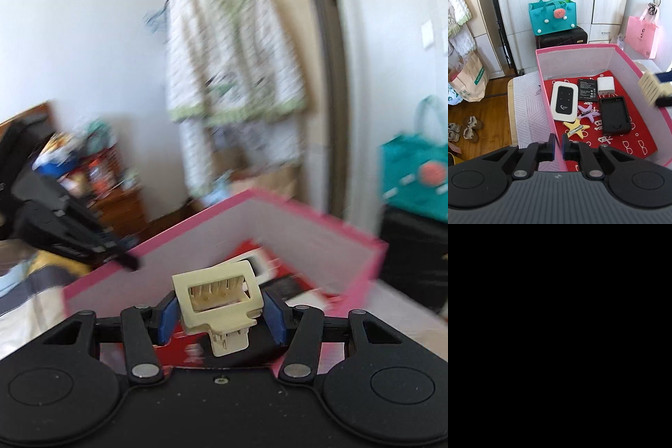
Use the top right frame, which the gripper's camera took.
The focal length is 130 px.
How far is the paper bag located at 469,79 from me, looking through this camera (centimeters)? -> 74.5cm.
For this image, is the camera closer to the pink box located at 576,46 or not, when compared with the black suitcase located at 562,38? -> Yep.
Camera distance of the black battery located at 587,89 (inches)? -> 11.9in.
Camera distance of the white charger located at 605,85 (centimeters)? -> 28.9cm.
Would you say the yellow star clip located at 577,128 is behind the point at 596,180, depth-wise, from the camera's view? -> Yep.
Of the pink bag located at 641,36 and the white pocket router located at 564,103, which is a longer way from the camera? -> The pink bag.
